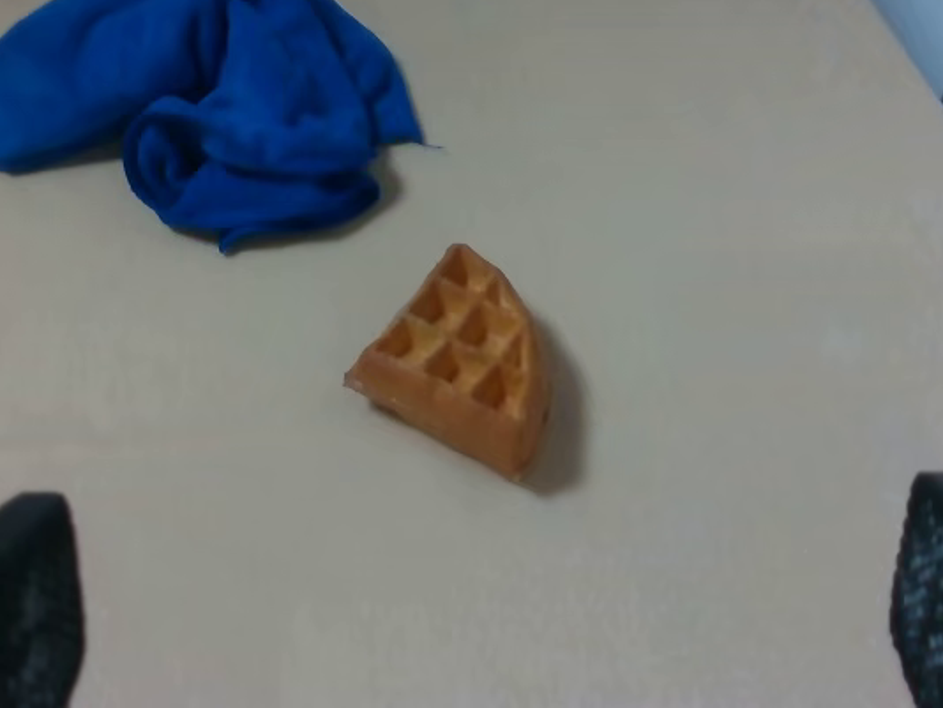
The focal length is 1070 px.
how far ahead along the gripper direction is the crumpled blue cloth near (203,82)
Ignoring sideways offset, the crumpled blue cloth near (203,82) is ahead of the fingertips along the gripper's pointing direction by 43 cm.

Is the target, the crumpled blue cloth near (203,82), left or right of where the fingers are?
With respect to the fingers, the crumpled blue cloth near (203,82) is located on the left.

